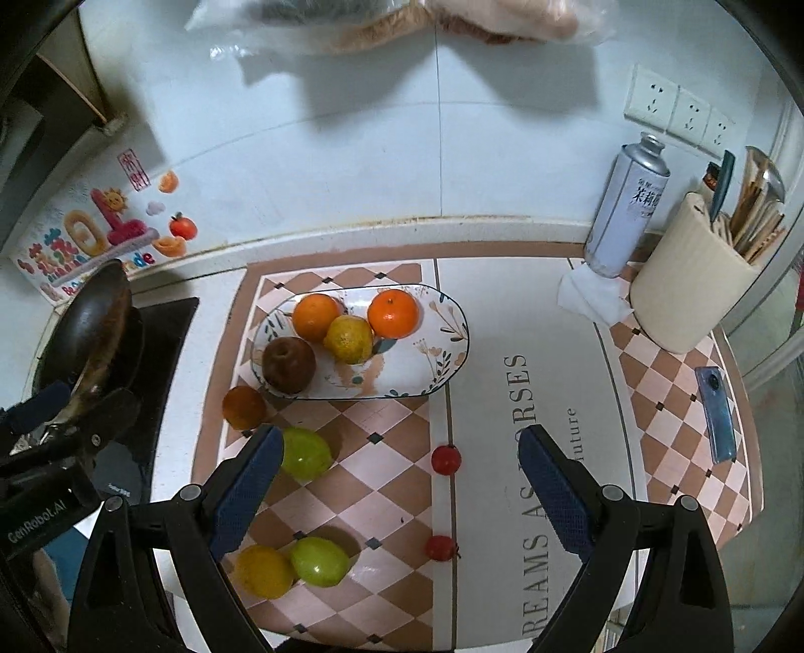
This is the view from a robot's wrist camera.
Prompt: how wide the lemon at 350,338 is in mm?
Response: Around 53 mm

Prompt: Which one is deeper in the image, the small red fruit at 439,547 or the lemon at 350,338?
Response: The lemon

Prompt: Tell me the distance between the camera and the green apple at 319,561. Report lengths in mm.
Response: Around 230 mm

